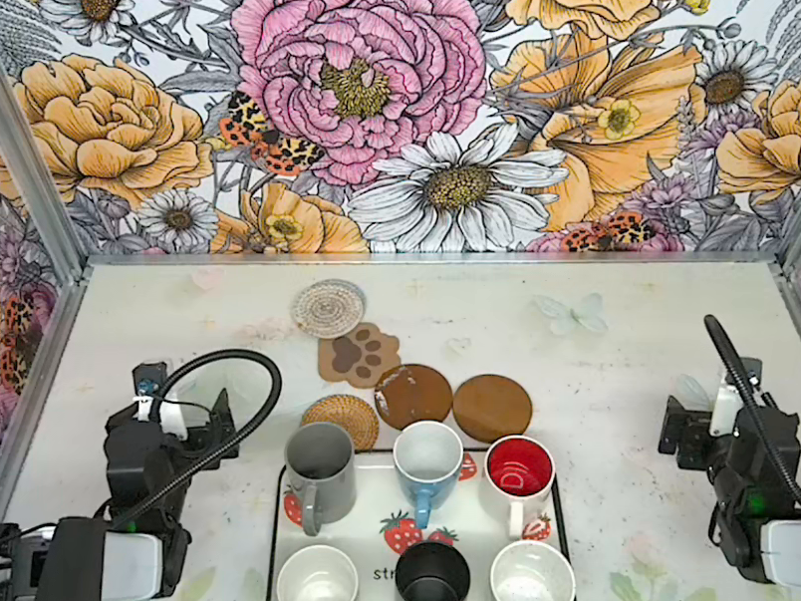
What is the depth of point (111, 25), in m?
0.983
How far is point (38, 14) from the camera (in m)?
0.971
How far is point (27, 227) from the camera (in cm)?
115.4
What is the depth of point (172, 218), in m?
1.233
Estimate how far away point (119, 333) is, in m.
1.163
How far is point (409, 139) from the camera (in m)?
1.116
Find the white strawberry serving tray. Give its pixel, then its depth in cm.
(470, 516), 95.1 cm
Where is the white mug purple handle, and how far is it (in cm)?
(318, 587), 87.5 cm
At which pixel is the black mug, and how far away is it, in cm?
(433, 579), 87.9 cm
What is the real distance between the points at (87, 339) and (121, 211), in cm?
21.9
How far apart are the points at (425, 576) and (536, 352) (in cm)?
40.2
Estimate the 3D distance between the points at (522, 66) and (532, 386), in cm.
44.4
